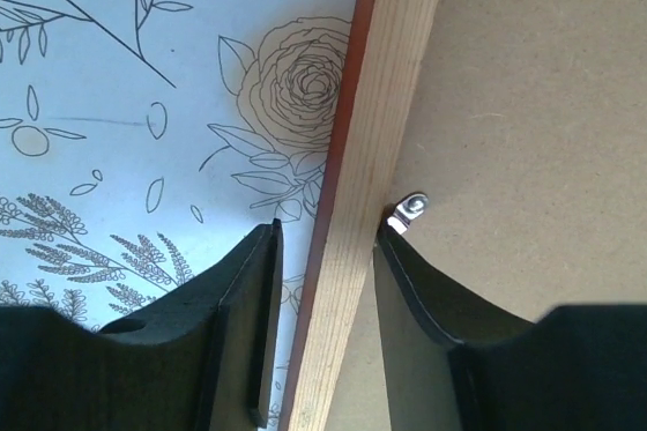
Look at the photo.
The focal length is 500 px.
<question>Give the along-axis distance from the fingertip plane to the small metal clip.</question>
<answer>0.9 cm.</answer>
<question>From the wrist camera view, is the small metal clip on the gripper's left side?
A) Yes B) No</question>
<answer>B)</answer>
